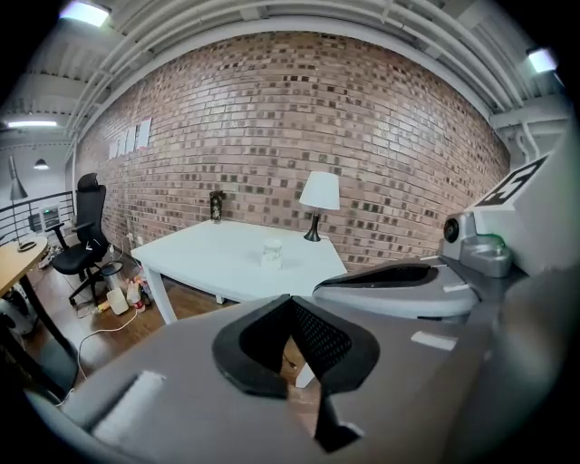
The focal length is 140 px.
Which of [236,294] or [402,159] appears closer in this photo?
[236,294]

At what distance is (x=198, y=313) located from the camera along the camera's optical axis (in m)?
0.933

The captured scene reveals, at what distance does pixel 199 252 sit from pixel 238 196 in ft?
1.667

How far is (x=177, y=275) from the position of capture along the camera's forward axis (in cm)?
33.7

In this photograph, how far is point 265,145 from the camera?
769mm

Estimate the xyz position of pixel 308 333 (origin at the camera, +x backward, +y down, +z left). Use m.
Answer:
(-0.078, 0.070, -0.013)

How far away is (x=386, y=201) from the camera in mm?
788

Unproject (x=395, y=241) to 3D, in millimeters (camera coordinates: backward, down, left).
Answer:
(-849, 83, -775)

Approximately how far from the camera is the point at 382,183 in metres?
0.761

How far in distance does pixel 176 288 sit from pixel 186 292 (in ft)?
0.450

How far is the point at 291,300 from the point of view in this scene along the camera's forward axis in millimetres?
98

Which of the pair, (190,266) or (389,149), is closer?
(190,266)

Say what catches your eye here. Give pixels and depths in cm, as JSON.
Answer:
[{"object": "cup", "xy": [272, 255], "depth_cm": 41.7}]

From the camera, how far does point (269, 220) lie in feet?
2.926

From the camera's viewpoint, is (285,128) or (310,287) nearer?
(310,287)

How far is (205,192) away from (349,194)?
98.8 centimetres

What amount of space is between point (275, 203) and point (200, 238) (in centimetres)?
48.0

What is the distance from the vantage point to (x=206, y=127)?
0.754 metres
